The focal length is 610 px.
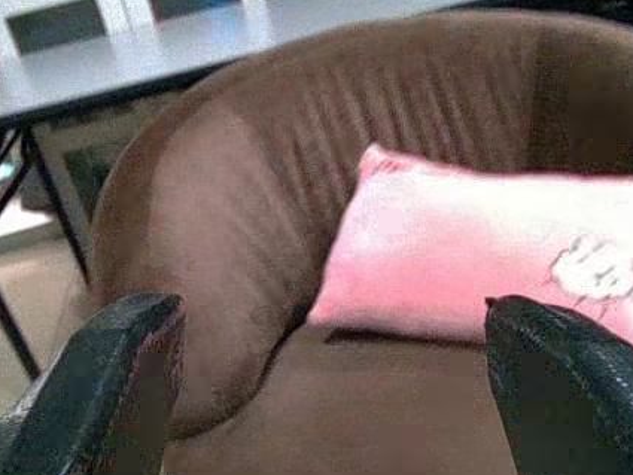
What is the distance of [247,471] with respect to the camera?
2.137 ft

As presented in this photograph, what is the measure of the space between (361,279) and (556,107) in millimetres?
377

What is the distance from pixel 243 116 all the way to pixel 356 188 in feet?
0.616

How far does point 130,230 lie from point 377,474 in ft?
1.246

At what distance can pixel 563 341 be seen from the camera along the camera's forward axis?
82mm

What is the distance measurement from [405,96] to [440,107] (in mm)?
52

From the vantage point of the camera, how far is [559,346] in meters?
0.081

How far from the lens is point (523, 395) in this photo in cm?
8.9

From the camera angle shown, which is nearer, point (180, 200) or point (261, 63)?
point (180, 200)

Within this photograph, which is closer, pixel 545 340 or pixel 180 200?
pixel 545 340

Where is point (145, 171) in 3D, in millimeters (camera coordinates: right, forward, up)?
(-213, 747, 81)

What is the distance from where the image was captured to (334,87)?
884 millimetres

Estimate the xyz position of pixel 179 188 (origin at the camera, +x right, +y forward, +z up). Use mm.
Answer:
(-169, 744, 60)

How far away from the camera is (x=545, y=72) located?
867 mm

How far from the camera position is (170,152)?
773 millimetres

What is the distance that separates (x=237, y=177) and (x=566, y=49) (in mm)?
489

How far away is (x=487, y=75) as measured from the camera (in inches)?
34.85

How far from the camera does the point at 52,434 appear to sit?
0.061 m

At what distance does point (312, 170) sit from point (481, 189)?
23.6cm

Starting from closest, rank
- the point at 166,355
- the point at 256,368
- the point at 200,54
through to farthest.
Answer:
the point at 166,355 < the point at 256,368 < the point at 200,54

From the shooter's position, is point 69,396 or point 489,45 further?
point 489,45

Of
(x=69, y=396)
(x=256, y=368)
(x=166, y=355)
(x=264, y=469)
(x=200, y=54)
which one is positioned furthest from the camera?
(x=200, y=54)

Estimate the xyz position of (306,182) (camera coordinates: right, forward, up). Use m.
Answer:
(-0.016, 0.859, 0.077)
